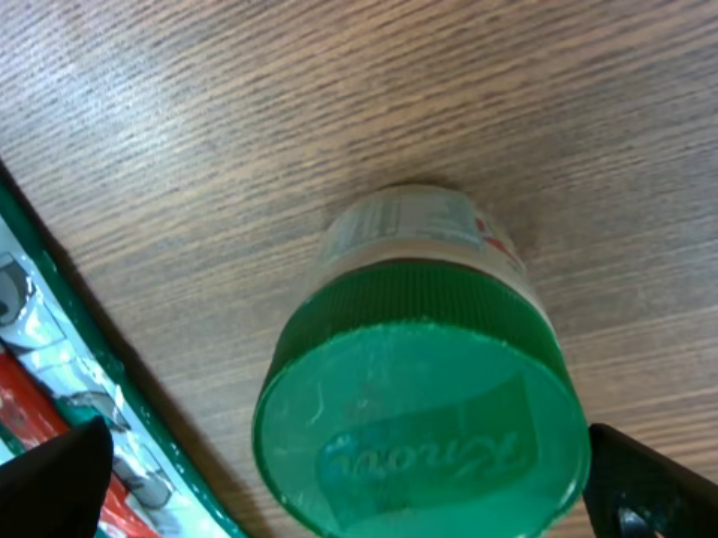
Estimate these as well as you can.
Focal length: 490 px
the surface at [667, 90] depth value:
136 millimetres
the surface at [138, 129] depth value:
157 millimetres
the surface at [302, 496] depth value:
94 millimetres
the surface at [443, 389] depth value:
82 millimetres
the surface at [618, 236] depth value:
156 millimetres
the surface at [156, 215] depth value:
171 millimetres
